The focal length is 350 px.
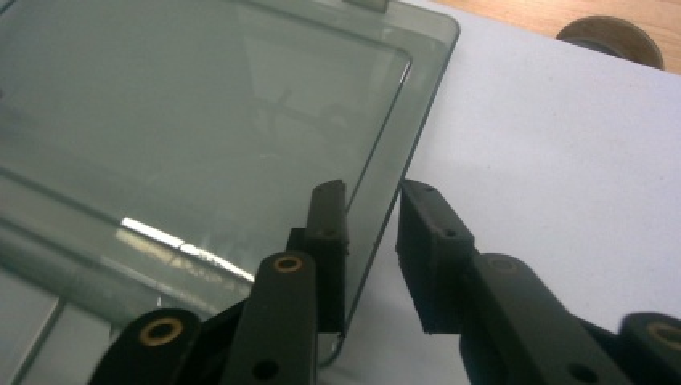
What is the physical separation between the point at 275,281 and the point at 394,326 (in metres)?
0.07

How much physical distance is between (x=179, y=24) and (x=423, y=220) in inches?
5.77

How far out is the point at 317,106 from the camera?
14.4 centimetres

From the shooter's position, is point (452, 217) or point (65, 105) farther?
point (65, 105)

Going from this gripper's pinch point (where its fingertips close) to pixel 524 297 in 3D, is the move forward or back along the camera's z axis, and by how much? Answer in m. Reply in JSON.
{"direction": "back", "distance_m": 0.053}

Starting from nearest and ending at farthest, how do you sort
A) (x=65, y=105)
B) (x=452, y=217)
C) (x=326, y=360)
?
(x=452, y=217) → (x=326, y=360) → (x=65, y=105)

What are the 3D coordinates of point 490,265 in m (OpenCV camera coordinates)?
(0.030, 0.015, 0.069)

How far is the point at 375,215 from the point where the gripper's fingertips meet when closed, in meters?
0.01

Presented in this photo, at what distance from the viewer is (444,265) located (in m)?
0.07

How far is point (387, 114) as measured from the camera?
0.14 metres

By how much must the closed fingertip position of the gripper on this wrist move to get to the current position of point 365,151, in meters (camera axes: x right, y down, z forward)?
(0.001, -0.022, 0.024)

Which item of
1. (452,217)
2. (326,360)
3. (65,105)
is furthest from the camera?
(65,105)

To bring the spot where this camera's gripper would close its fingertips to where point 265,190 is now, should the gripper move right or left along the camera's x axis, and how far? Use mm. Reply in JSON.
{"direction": "left", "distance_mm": 35}

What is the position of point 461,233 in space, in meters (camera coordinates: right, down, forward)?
(0.026, 0.009, 0.073)

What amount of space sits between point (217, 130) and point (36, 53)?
97 millimetres

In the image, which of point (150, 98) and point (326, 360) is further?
point (150, 98)

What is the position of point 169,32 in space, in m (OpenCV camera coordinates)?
(-0.077, -0.072, 0.157)

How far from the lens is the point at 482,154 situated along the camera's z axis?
0.14 metres

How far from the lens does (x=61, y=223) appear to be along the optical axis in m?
0.12

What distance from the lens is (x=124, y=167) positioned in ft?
0.43

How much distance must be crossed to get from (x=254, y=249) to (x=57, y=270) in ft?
0.25

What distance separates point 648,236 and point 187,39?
0.661 ft

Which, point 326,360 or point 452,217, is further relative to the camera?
point 326,360

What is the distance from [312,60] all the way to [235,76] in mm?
34

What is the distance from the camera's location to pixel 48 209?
0.13 meters

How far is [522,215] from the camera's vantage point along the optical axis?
13.0cm

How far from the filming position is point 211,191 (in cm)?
12.6
